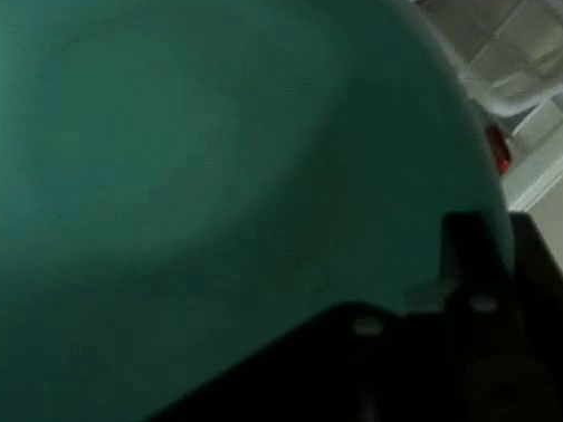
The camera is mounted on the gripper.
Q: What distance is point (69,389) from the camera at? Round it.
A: The camera is 0.23 metres from point (69,389).
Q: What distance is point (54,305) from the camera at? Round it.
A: The camera is 0.23 metres from point (54,305).
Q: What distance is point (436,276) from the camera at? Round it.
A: The camera is 0.18 metres from point (436,276).
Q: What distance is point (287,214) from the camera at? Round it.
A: The camera is 0.21 metres from point (287,214).
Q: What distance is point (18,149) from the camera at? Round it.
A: The camera is 0.22 metres from point (18,149).
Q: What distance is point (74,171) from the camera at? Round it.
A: The camera is 0.22 metres from point (74,171).
